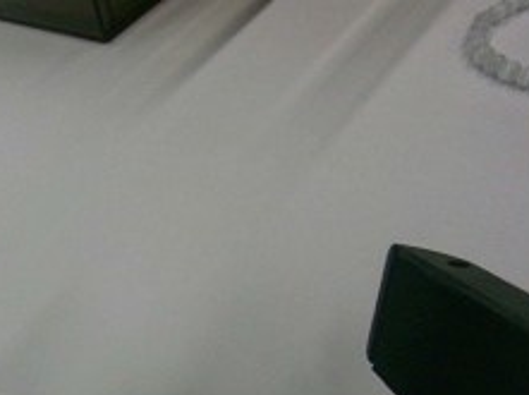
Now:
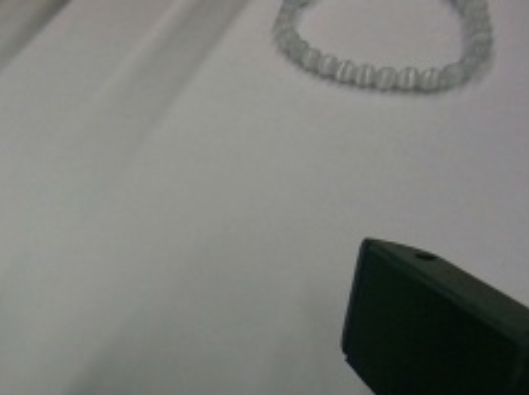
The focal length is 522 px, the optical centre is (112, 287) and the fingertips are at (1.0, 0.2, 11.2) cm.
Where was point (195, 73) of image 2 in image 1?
[379, 86]
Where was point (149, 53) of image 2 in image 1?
[330, 70]
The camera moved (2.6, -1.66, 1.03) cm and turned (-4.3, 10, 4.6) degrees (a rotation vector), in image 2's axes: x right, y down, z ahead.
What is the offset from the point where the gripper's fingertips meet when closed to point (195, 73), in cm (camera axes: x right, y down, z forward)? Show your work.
Same point in image 1: (379, 86)
Lens distortion: small
With the camera's turn undone = (379, 86) rotated by (4.3, -10, -4.6) degrees = (262, 38)
Shift in x = 262 − 195 = 67 px
Pixels from centre = 262 − 112 = 150 px
Depth = (focal length × move right − pixels from centre × move ahead) ÷ shift = (522 × 2.6 − 150 × 1.03) ÷ 67 = (1357.2 − 154.5) ÷ 67 = 1202.7 ÷ 67 = 18.0 cm
Right of the camera = (x − centre x) × depth ÷ focal length = (195 − 112) × 18.0 ÷ 522 = 2.9 cm
Down from the camera = (y − centre y) × depth ÷ focal length = (73 − 287) × 18.0 ÷ 522 = -7.4 cm
Offset = (right, down, depth) − fingertips = (2.9, -7.4, 18.0) − (1.0, 0.2, 11.2) = (1.9, -7.6, 6.8) cm
Would closing now pinch that exact spot? no
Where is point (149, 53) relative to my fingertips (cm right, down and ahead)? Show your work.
Same point in image 1: (330, 70)
Lens distortion: small
With the camera's turn undone = (330, 70) rotated by (4.3, -10, -4.6) degrees = (216, 22)
Shift in x = 216 − 149 = 67 px
Pixels from centre = 216 − 112 = 104 px
Depth = (focal length × move right − pixels from centre × move ahead) ÷ shift = (522 × 2.6 − 104 × 1.03) ÷ 67 = (1357.2 − 107.12) ÷ 67 = 1250.08 ÷ 67 = 18.7 cm
Right of the camera = (x − centre x) × depth ÷ focal length = (149 − 112) × 18.7 ÷ 522 = 1.3 cm
Down from the camera = (y − centre y) × depth ÷ focal length = (53 − 287) × 18.7 ÷ 522 = -8.4 cm
Offset = (right, down, depth) − fingertips = (1.3, -8.4, 18.7) − (1.0, 0.2, 11.2) = (0.3, -8.6, 7.5) cm
Would closing now pinch that exact spot? no
